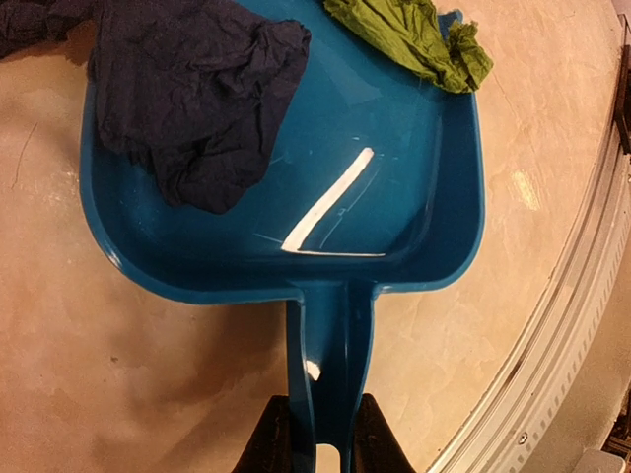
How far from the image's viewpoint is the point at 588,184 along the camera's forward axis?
0.203m

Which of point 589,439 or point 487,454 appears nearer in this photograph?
point 487,454

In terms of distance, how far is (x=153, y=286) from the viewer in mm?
64

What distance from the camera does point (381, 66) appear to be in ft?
0.361

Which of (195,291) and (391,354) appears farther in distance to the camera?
(391,354)

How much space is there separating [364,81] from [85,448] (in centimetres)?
14.9

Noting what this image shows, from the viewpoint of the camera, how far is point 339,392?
83 millimetres

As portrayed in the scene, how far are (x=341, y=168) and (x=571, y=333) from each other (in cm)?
22.9

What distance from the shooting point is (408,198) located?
119mm

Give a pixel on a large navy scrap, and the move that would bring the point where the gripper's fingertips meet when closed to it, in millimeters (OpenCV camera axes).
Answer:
(198,99), offset (-27, -81, -25)

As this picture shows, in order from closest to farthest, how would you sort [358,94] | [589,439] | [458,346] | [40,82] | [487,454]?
1. [40,82]
2. [358,94]
3. [458,346]
4. [487,454]
5. [589,439]

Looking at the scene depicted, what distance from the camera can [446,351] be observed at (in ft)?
0.458

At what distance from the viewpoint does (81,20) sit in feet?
0.204

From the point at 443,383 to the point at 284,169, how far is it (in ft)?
0.384

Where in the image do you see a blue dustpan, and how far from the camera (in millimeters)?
[394,197], 116 millimeters

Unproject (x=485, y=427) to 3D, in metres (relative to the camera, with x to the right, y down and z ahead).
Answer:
(0.098, 0.111, 0.166)

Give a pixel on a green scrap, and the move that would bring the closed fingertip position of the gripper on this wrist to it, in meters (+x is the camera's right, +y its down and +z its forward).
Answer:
[414, 40], offset (0.032, -0.117, 0.007)

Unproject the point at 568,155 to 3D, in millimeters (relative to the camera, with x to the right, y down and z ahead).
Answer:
(166, -54, 184)

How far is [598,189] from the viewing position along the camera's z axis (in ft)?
0.711
